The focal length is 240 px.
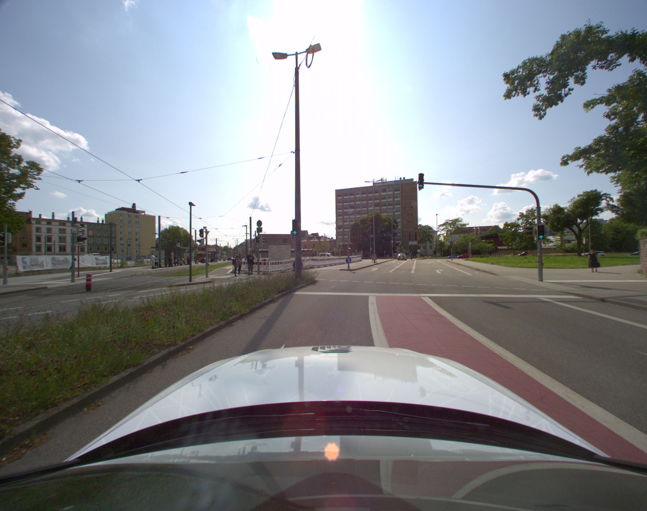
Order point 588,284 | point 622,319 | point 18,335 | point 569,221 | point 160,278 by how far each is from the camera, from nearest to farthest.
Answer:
point 18,335
point 622,319
point 588,284
point 160,278
point 569,221

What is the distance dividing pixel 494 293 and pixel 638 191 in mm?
10623

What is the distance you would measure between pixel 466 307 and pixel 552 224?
168 ft

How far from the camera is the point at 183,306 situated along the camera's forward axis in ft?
16.6

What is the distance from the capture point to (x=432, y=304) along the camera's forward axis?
24.4 ft

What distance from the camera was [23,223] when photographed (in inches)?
1352

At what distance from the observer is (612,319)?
576 centimetres

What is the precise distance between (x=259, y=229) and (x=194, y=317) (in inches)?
640

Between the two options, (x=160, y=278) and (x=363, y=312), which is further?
(x=160, y=278)

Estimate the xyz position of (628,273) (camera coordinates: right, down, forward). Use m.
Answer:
(19.12, 1.19, 15.40)

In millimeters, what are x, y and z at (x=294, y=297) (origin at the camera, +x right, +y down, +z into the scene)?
(-1178, 1488, 8393)

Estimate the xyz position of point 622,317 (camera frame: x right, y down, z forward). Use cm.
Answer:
(729, 154, 599)

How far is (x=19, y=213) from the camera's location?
113ft

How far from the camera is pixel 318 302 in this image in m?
7.70

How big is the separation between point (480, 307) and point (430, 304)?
1.32m

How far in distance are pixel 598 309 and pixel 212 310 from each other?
34.3ft

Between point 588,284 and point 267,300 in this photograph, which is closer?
point 267,300

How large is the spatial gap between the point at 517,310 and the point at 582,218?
49.4 metres

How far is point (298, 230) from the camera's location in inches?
494

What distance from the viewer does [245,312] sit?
19.4ft

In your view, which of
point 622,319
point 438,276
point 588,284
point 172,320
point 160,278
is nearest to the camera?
point 172,320

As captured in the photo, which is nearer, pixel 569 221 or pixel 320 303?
pixel 320 303

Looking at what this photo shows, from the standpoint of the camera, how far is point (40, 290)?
12398mm
